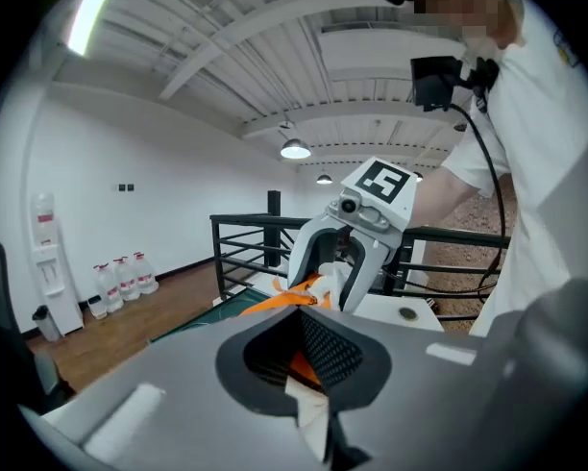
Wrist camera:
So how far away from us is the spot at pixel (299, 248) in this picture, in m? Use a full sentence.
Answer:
The spot at pixel (299, 248) appears at a camera distance of 0.156 m.
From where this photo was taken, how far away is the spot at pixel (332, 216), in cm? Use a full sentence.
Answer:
The spot at pixel (332, 216) lies at roughly 16.5 cm from the camera.
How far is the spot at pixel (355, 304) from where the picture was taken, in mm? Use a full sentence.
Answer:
The camera sees the spot at pixel (355, 304) at a depth of 112 mm.
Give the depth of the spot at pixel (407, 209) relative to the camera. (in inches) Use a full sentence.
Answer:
The z-distance from the camera to the spot at pixel (407, 209) is 5.0 in.
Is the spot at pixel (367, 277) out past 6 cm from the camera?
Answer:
yes
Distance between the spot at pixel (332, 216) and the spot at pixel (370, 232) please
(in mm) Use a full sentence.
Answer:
The real-world distance between the spot at pixel (332, 216) and the spot at pixel (370, 232) is approximately 46 mm.
